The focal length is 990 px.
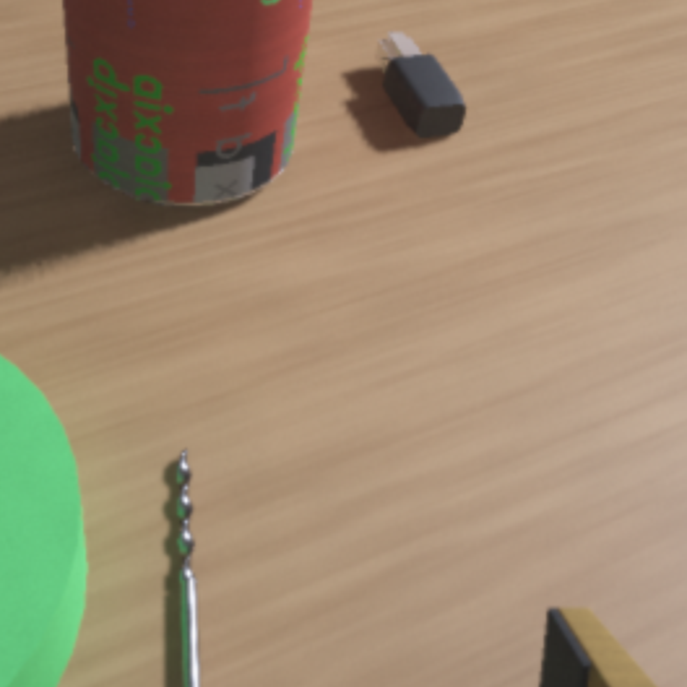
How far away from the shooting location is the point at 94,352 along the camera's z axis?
23.5cm

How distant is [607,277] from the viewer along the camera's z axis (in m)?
0.281

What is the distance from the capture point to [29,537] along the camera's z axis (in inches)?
6.81

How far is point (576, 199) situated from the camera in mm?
303

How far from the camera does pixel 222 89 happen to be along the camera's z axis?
0.246 meters

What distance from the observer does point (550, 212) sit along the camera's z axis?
0.297 meters

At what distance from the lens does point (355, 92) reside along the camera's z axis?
32.6 cm

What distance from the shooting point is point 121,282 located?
252mm

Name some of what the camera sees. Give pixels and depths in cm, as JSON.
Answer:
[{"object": "plug", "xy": [420, 87], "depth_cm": 30.9}]
